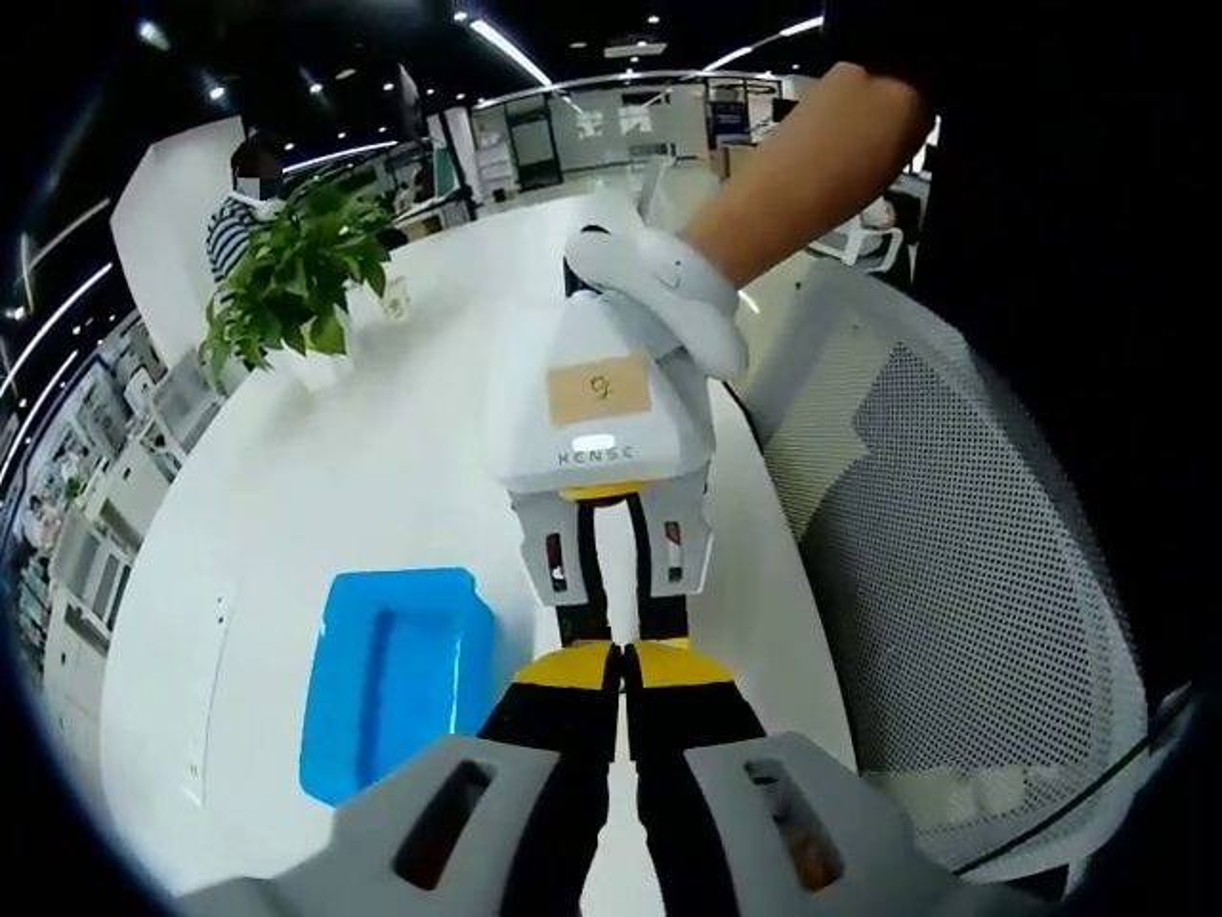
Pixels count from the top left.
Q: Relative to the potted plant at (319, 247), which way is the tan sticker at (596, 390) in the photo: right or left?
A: right
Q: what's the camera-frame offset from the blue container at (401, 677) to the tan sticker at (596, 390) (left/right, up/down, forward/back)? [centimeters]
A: 15.0 centimetres right / 17.3 centimetres up / 12.8 centimetres back
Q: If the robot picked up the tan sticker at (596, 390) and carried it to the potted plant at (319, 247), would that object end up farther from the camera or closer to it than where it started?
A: farther
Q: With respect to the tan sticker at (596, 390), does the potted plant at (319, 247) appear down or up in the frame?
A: up
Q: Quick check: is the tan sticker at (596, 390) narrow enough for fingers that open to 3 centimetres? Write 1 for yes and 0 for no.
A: 1
